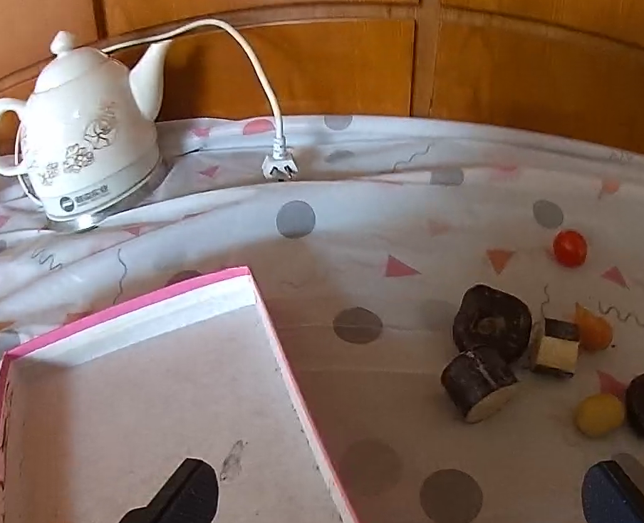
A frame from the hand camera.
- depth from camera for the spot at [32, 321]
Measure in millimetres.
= 302
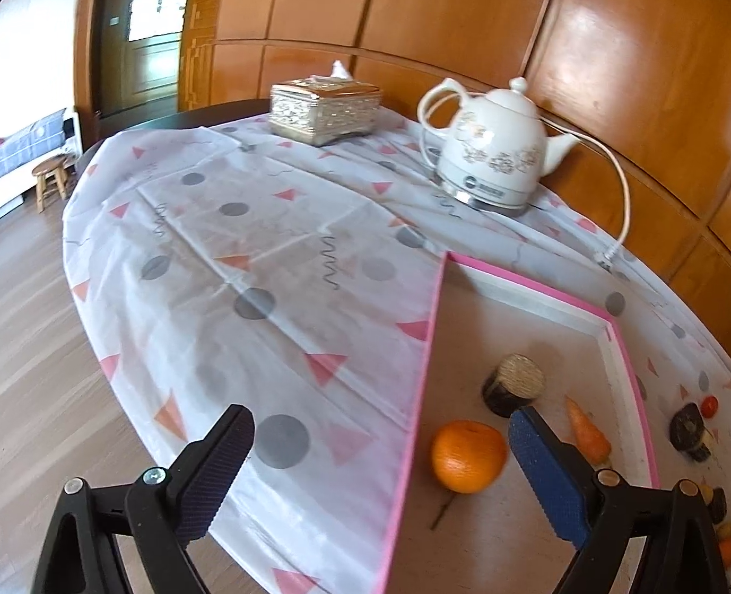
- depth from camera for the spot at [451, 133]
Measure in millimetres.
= 403
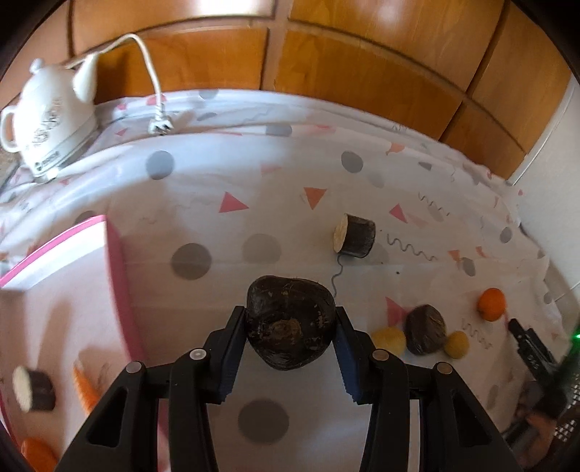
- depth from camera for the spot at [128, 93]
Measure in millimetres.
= 237
